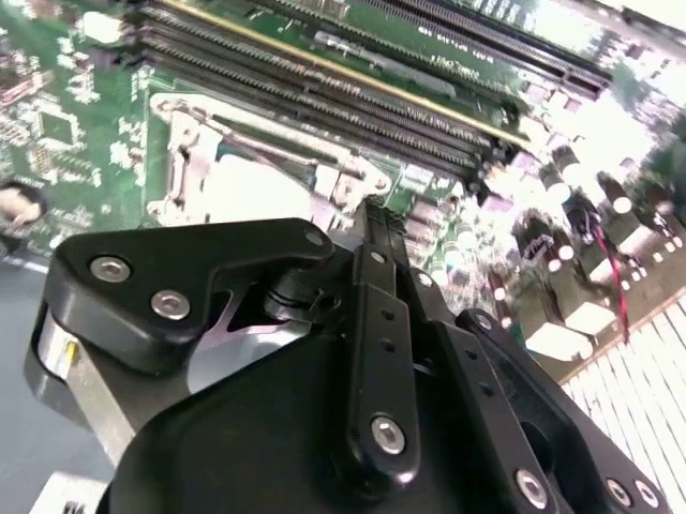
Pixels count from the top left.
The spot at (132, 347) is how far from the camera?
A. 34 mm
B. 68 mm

B. 68 mm

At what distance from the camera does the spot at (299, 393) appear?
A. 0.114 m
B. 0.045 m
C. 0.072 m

C. 0.072 m

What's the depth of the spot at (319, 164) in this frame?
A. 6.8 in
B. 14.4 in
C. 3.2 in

A. 6.8 in

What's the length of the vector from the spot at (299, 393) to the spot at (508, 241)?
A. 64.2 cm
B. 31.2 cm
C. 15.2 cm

C. 15.2 cm

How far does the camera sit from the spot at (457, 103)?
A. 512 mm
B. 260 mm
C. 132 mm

C. 132 mm

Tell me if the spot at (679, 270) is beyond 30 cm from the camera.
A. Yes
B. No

B. No

